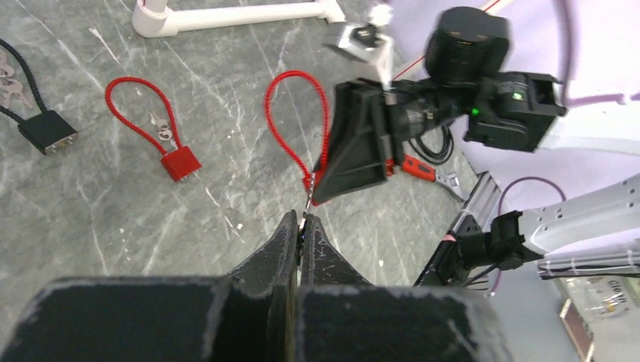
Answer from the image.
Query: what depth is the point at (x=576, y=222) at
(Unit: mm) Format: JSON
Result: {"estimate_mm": 474}
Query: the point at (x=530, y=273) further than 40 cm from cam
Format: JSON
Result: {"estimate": true}
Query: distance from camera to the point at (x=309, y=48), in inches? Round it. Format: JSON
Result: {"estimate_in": 23}
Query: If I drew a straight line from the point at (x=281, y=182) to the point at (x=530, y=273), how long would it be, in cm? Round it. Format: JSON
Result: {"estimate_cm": 72}
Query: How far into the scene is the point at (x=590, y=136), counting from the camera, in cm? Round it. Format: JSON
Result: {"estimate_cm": 33}
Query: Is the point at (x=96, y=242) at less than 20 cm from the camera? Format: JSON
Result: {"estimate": false}
